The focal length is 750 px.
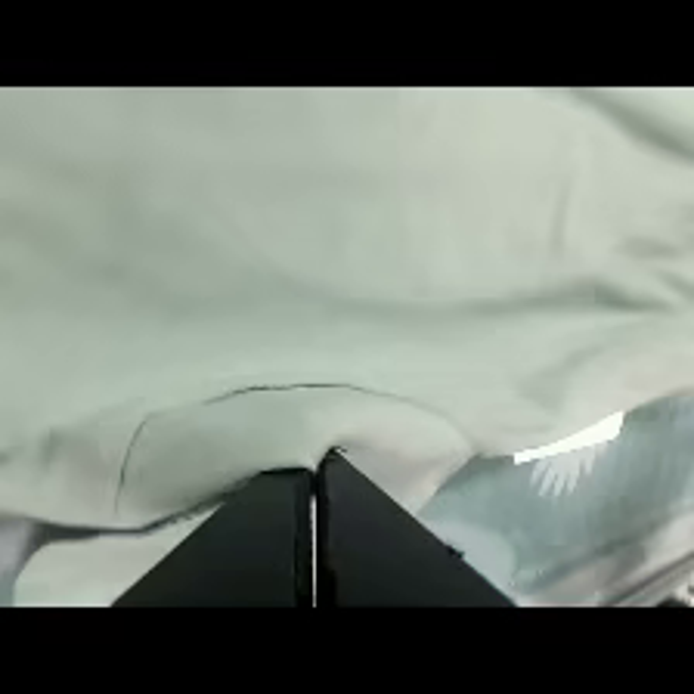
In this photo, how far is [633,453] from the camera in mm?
537

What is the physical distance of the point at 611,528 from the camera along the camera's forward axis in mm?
552

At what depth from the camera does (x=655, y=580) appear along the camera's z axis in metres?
0.658

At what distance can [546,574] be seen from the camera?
499 mm

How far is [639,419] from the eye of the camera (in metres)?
0.524

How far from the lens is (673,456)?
592 millimetres

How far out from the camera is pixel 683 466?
2.009ft

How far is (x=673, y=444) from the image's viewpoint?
0.583m

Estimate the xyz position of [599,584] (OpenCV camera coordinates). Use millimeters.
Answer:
(211, 173, 570)

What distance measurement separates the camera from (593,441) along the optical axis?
1.587ft

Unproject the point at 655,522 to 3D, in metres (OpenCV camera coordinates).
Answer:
(0.272, 0.134, 0.610)

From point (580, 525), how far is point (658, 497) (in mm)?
125

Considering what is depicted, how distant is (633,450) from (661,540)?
0.150 m

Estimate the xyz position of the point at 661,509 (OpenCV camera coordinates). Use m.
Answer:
(0.278, 0.124, 0.612)
